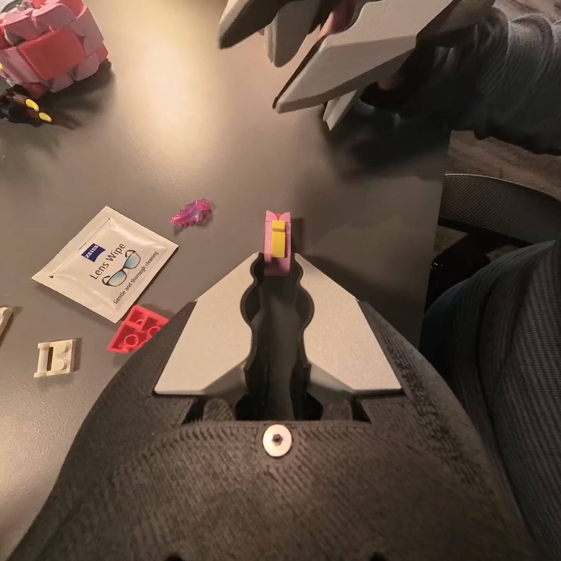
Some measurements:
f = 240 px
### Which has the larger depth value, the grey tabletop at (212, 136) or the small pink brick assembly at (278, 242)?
The grey tabletop

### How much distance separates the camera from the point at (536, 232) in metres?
0.32 m

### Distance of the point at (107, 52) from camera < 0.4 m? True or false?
True

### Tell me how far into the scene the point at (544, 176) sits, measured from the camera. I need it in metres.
1.33 m

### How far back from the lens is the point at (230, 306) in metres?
0.09 m

